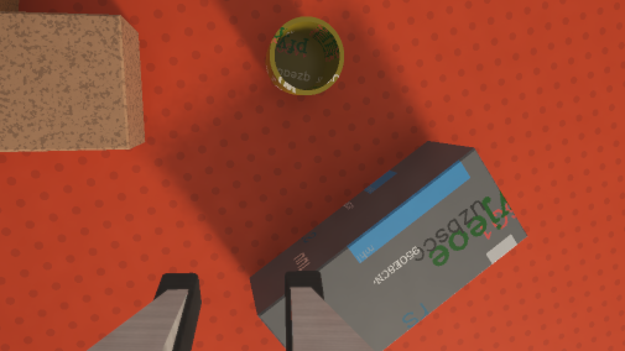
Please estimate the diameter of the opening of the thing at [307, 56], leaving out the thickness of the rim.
1.1 in
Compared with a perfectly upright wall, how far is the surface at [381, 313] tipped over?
90 degrees
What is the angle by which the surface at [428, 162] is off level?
90 degrees
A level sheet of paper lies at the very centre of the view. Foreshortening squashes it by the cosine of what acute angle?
16 degrees
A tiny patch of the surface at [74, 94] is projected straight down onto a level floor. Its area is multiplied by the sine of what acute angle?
90 degrees
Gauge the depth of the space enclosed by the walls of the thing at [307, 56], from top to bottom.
0.8 in
